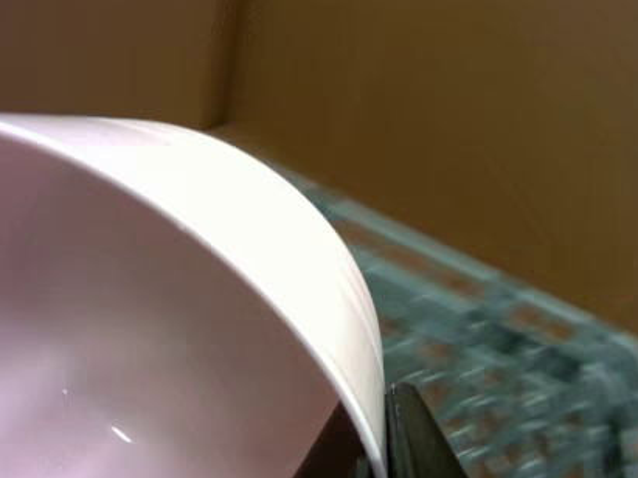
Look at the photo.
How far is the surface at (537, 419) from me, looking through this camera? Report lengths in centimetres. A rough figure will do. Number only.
43

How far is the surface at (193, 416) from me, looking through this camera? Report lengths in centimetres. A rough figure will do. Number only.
14

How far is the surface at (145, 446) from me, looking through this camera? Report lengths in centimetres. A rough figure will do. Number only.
14

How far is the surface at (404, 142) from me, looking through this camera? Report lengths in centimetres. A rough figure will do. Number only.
58

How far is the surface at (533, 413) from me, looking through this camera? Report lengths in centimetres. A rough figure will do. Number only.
43

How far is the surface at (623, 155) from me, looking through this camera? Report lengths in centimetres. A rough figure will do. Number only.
45

